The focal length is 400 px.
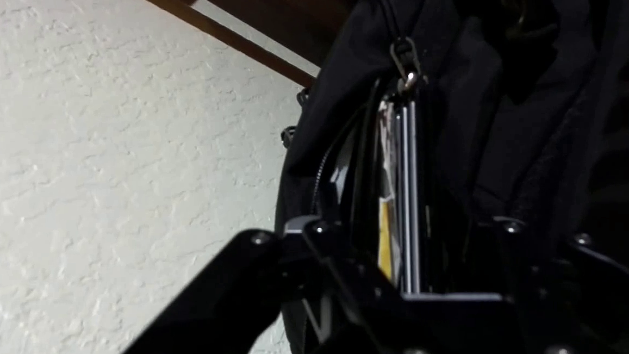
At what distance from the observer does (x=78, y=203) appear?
199mm

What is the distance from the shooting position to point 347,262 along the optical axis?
4.09 inches

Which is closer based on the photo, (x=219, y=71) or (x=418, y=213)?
(x=418, y=213)

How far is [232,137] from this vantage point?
0.299 meters

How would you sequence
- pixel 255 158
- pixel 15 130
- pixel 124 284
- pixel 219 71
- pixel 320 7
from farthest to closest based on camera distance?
pixel 320 7 → pixel 219 71 → pixel 255 158 → pixel 15 130 → pixel 124 284

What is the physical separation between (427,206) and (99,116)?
0.206 m

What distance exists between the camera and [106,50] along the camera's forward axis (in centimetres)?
29.3

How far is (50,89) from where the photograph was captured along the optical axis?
9.46 inches

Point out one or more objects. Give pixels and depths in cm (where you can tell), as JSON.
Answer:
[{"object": "wallet", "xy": [408, 196], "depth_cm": 14.0}, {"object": "backpack", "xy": [473, 87]}]

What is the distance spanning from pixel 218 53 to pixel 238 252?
30.5 cm

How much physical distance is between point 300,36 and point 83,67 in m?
0.199

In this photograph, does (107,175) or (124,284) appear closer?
(124,284)

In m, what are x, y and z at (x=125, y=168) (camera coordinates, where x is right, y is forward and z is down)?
(-0.107, 0.229, -0.005)

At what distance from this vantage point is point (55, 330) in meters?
0.158

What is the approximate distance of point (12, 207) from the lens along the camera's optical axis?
0.182 metres

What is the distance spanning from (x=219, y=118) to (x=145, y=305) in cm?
16.2

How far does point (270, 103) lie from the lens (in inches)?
14.20

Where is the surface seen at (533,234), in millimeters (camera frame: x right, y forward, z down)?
(68, 122, 18)
